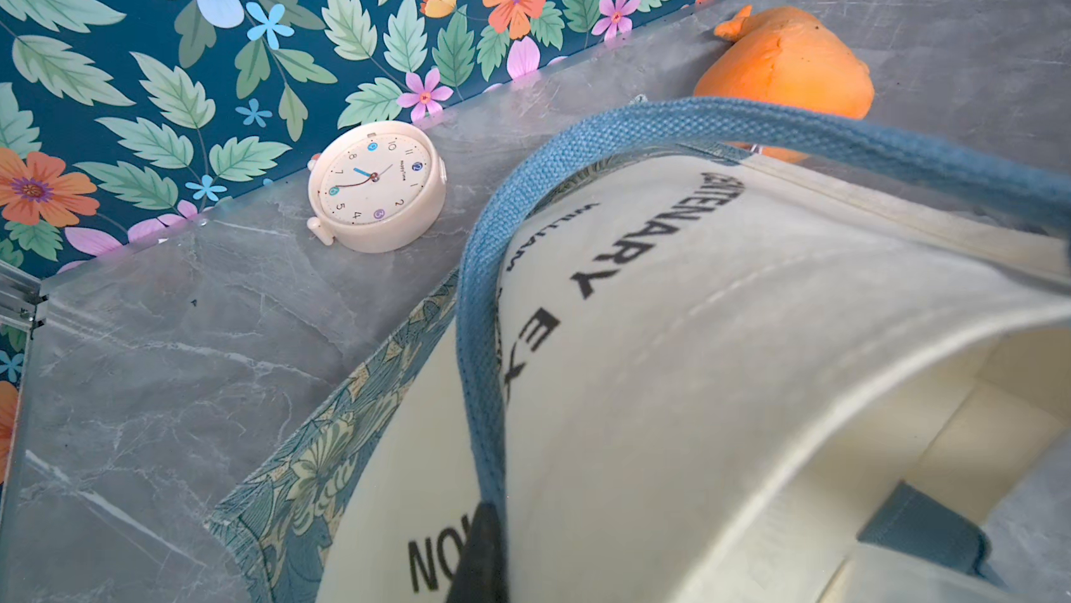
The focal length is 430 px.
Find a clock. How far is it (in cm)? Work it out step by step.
Location: (379, 179)
Edge pixels: (308, 184), (445, 189)
Apparent size = sqrt((445 - 308)^2 + (189 - 184)^2) = 137 px
Actual size ≈ 13.0 cm
Distance from the camera = focal length * actual size / apparent size = 430 * 13.0 / 137 = 40.8 cm
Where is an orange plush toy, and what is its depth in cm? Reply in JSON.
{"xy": [789, 65], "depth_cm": 32.0}
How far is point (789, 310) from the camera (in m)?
0.064
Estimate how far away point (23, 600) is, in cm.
30.6
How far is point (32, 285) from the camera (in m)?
0.452
